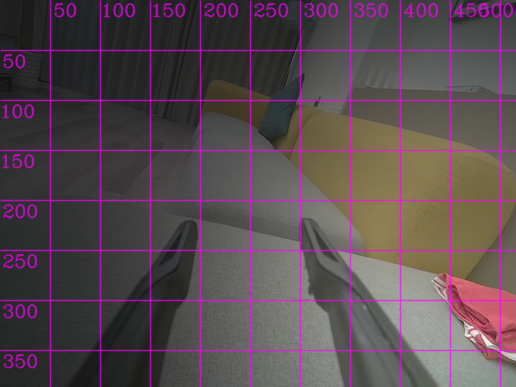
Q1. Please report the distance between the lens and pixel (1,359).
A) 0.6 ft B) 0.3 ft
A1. A

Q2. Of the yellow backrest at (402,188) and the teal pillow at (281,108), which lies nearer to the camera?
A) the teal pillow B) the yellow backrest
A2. B

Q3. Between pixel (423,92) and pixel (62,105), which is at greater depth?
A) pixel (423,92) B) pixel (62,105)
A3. B

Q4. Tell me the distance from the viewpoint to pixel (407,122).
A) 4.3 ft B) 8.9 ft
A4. A

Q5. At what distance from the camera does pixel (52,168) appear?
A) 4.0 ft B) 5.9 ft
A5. A

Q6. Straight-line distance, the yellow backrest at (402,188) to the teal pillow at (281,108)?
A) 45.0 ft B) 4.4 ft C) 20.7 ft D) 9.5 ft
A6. B

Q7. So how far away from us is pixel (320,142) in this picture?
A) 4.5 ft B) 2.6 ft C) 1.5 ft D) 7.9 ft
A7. A

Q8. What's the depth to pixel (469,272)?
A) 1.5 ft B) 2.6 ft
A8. B

